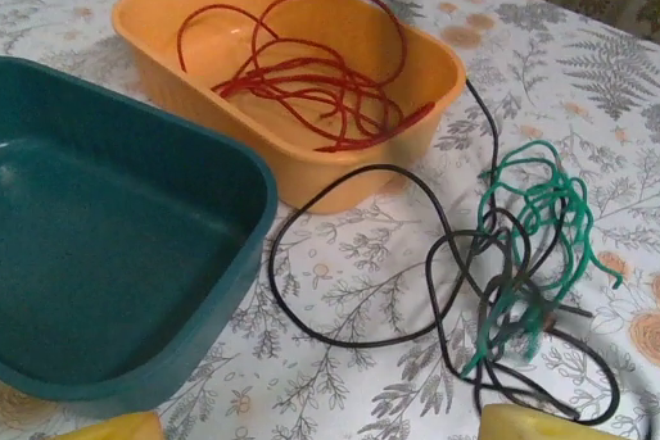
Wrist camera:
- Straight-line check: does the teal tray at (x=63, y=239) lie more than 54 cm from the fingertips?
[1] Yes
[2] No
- [2] No
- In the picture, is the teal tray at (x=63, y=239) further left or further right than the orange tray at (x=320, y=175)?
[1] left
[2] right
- [1] left
